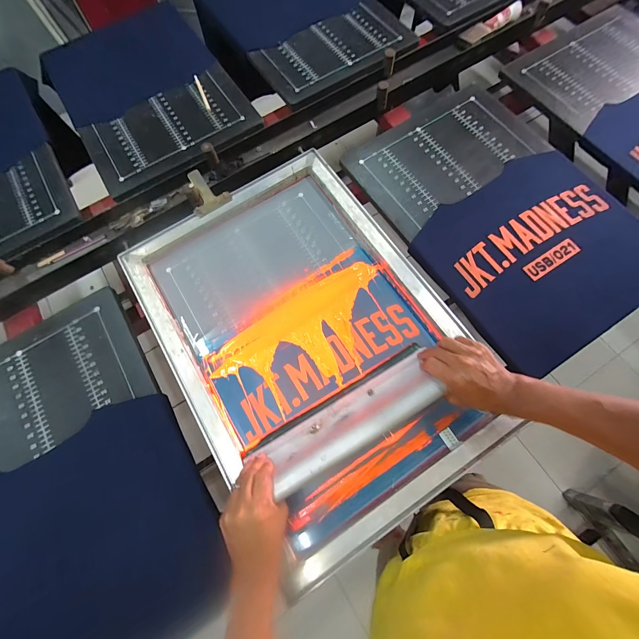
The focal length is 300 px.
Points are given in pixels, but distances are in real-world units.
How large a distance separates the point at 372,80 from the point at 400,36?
0.199 metres

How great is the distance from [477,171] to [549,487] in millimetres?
1191

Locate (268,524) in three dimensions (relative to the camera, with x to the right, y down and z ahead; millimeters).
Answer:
(-62, 251, 364)

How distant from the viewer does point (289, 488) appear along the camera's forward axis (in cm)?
38.8

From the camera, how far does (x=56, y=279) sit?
0.588m

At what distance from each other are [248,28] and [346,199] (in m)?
0.699

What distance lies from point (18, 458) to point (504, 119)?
1.218 m

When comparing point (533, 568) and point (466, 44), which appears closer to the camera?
point (533, 568)

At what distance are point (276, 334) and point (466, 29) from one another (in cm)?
87.7

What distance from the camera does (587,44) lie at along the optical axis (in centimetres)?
70.6

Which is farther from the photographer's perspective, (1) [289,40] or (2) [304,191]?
(1) [289,40]

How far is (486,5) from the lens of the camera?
0.746 meters

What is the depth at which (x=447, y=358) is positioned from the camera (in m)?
0.415

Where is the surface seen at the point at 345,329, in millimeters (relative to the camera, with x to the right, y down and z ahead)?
(49, 18, 552)

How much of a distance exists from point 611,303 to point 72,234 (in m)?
1.094

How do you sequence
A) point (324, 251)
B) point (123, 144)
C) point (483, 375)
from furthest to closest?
point (123, 144) > point (324, 251) > point (483, 375)

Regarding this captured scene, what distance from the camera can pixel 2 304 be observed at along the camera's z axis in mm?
581

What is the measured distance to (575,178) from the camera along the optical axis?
0.616m

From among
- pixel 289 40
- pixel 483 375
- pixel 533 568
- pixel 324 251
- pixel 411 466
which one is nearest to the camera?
pixel 533 568

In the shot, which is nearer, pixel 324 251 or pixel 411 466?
pixel 411 466

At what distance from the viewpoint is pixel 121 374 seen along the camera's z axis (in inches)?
21.54

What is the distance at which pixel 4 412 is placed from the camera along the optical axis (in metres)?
0.528

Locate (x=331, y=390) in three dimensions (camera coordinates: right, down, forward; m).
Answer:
(0.021, 0.125, 0.519)
